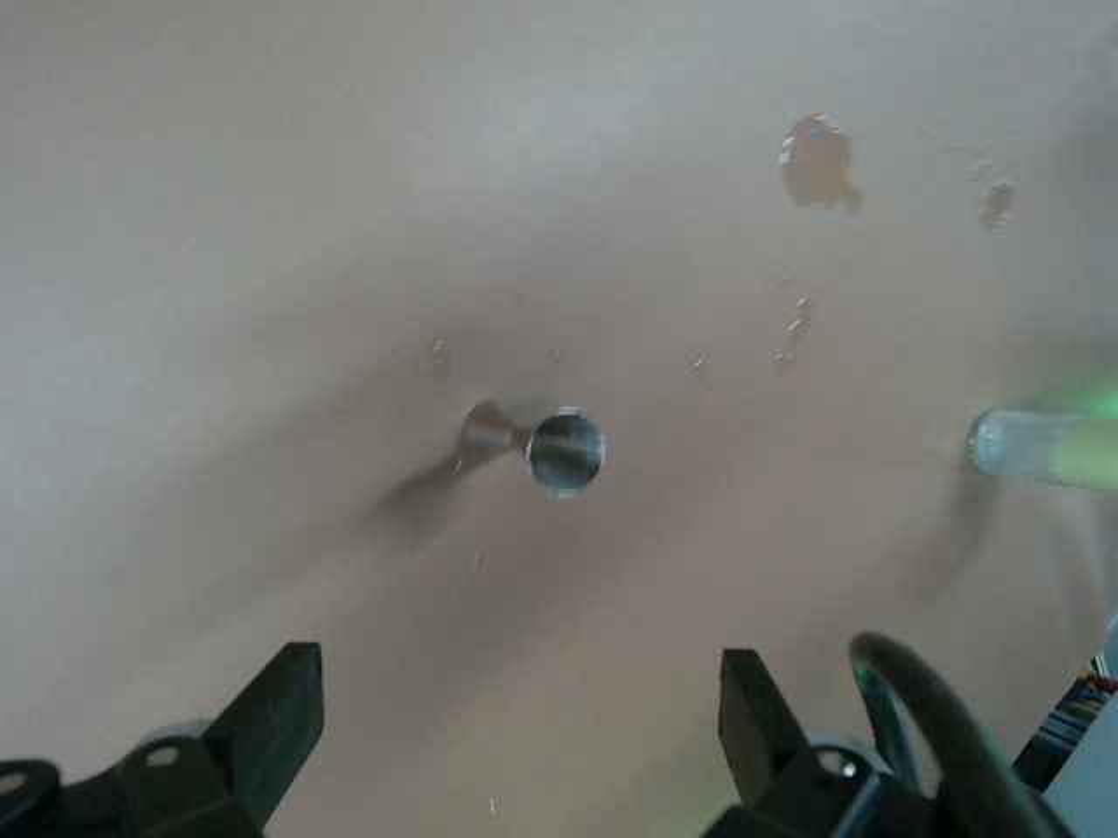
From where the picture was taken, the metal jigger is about thirty-nine centimetres away.
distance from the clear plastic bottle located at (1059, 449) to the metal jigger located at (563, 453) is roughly fifty-seven centimetres
